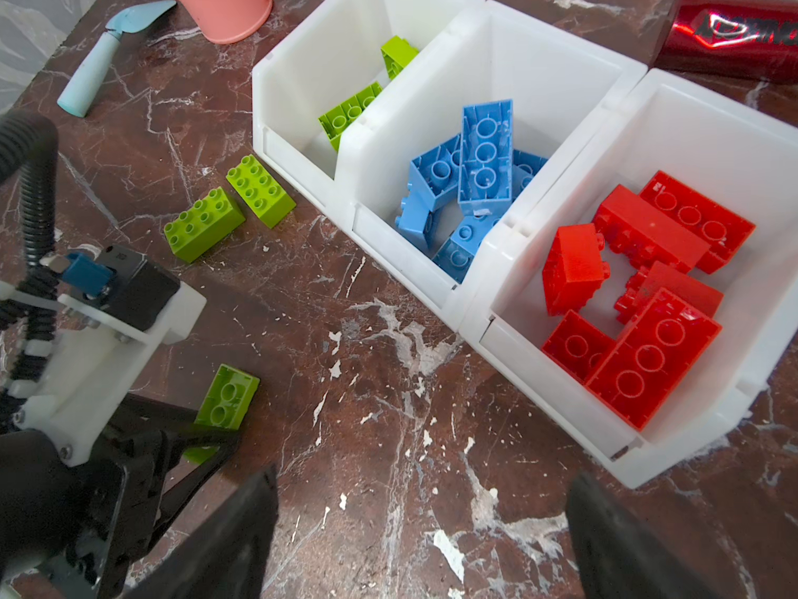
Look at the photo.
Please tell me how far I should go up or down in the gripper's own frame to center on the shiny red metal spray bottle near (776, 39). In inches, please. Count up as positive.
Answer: +4.7
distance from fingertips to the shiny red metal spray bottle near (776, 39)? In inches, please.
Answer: 14.0
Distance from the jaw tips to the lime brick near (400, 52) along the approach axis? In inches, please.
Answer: 12.2
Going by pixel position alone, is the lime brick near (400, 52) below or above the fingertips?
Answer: above
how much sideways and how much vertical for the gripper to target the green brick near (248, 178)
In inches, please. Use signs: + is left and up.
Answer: (+5.9, +0.9)
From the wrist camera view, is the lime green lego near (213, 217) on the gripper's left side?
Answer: yes
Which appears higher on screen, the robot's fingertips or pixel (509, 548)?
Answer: the robot's fingertips
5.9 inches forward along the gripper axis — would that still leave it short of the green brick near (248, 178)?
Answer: yes
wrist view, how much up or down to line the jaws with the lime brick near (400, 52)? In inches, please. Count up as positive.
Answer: +4.6
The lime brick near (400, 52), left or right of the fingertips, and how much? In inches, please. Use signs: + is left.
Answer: +0.4
